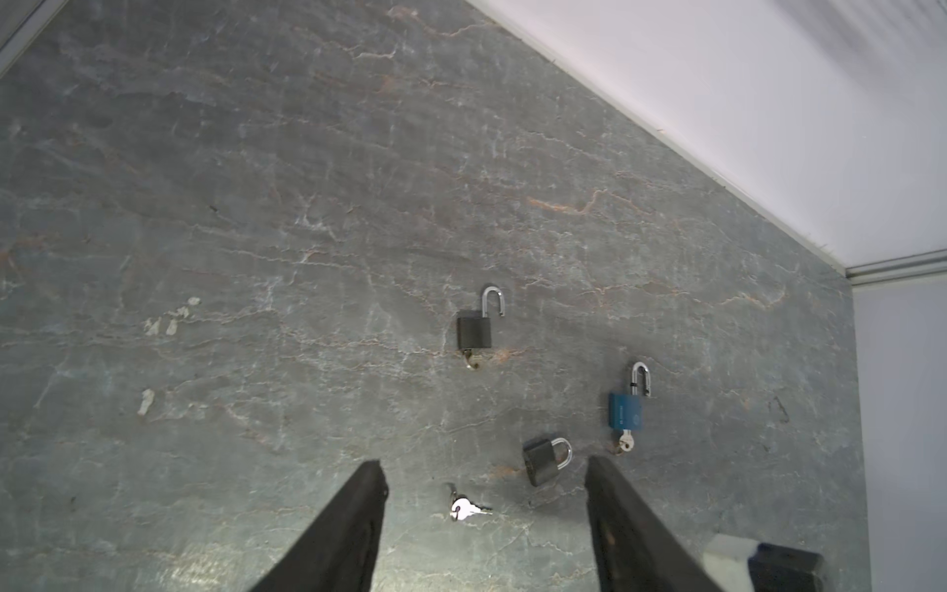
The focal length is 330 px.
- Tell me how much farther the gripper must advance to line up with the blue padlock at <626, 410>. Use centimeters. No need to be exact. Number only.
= 21
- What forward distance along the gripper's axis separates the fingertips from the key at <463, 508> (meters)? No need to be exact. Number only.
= 0.12
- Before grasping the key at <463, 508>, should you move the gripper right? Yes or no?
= no
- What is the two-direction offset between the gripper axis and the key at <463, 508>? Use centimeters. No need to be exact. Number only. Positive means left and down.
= [1, 20]
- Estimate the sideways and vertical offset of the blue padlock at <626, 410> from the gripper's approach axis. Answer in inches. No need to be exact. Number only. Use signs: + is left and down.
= [-6, 7]
